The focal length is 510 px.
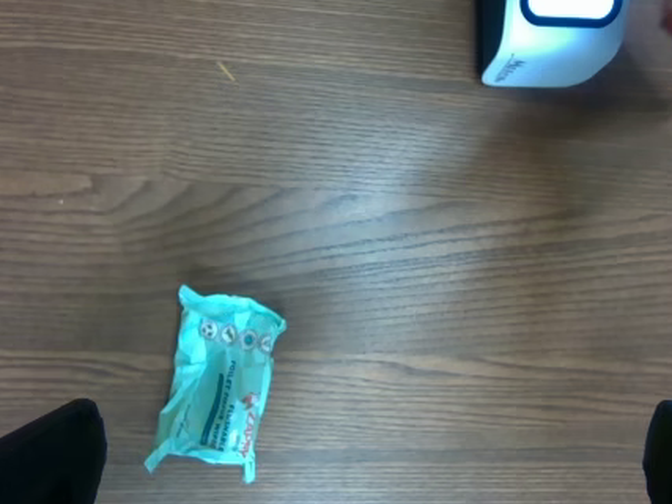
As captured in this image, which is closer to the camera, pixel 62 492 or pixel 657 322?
pixel 62 492

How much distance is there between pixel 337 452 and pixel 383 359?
0.077 m

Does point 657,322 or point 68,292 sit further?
point 657,322

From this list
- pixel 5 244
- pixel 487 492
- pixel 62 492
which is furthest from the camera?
pixel 487 492

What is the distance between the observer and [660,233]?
40.8cm

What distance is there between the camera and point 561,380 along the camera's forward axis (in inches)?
15.77

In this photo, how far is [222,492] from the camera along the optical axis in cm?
37.8

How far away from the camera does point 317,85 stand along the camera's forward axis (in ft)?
1.253

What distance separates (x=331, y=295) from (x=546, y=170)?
198 mm

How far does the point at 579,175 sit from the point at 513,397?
18.6 centimetres

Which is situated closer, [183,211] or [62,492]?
[62,492]

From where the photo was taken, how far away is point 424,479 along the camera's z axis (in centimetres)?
39.1

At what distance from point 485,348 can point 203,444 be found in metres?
0.217

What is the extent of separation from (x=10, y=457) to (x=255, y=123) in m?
0.328

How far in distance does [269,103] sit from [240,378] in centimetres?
19.8

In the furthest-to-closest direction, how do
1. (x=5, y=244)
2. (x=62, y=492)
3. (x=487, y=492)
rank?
1. (x=487, y=492)
2. (x=5, y=244)
3. (x=62, y=492)

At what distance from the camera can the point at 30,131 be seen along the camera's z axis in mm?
365

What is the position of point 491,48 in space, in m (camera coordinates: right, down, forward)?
(0.111, -0.144, 0.354)

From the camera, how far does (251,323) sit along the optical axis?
1.177 ft

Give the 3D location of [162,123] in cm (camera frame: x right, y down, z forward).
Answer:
(-12.3, -9.2, 37.2)

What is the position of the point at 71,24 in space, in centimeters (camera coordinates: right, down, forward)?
(-18.5, -15.9, 36.6)

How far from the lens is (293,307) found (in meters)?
0.381

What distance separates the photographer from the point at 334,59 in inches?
15.07
